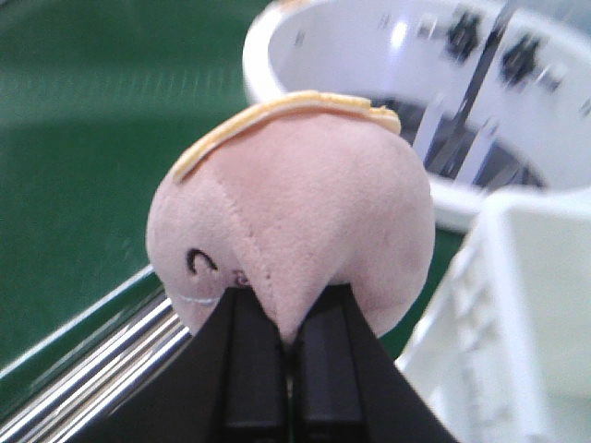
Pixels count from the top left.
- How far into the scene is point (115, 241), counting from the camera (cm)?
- around 50.9 cm
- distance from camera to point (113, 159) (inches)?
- around 23.5 in
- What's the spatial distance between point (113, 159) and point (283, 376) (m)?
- around 0.565 m
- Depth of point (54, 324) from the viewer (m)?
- around 0.439 m
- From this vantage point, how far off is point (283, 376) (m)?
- around 0.084 m
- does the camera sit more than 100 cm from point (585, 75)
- no
